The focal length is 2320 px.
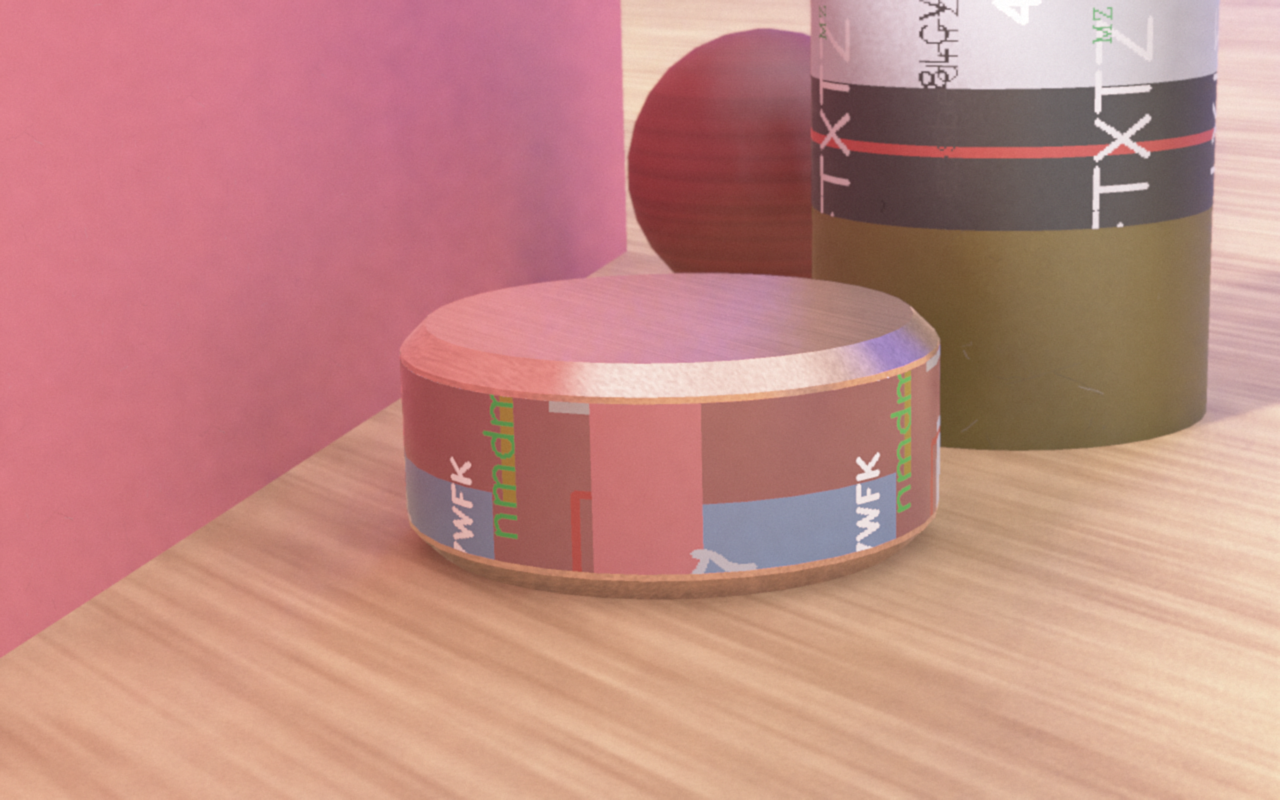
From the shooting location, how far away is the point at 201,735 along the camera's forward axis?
0.29 meters

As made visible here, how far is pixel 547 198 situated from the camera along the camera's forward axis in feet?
1.88

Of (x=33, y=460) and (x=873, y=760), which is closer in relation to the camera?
(x=873, y=760)

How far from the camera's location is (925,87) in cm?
41.0

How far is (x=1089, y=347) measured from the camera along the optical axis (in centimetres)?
41.5

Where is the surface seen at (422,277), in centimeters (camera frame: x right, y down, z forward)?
(-4.5, -2.6, 48.4)

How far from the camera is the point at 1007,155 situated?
1.336ft

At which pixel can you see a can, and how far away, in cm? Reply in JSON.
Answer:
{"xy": [671, 433], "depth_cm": 32.7}

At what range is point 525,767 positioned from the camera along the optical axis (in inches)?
10.80

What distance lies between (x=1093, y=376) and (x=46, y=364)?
18.7 cm

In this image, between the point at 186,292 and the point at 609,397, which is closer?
the point at 609,397

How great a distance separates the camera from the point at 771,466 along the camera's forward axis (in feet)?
1.08

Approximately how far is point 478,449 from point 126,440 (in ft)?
0.18

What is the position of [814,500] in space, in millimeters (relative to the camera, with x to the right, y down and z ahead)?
(25, 15, 335)

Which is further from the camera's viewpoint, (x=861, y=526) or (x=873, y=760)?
(x=861, y=526)

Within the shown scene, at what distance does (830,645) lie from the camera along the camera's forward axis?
0.32 m

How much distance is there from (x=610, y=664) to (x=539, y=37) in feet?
0.93

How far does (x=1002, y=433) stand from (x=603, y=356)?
110mm
